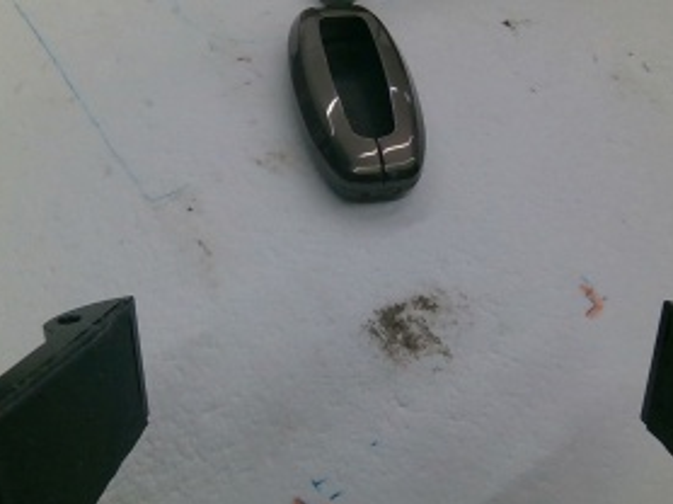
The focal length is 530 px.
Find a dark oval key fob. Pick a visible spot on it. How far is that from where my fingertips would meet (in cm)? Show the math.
Where the fingertips would meet: at (386, 325), depth: about 11.4 cm
Dark oval key fob: at (349, 76), depth: about 17.8 cm
Ahead = object depth - fingertip depth = 17.8 - 11.4 = 6.4 cm
Right of the fingertips: about -0.7 cm
Down from the fingertips: about -8.0 cm
Total distance = sqrt(ahead^2 + right^2 + down^2) = sqrt(6.4^2 + (-0.7)^2 + (-8.0)^2) = 10.3 cm
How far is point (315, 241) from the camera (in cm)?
16.1
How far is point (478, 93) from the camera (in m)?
0.201
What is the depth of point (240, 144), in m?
0.180
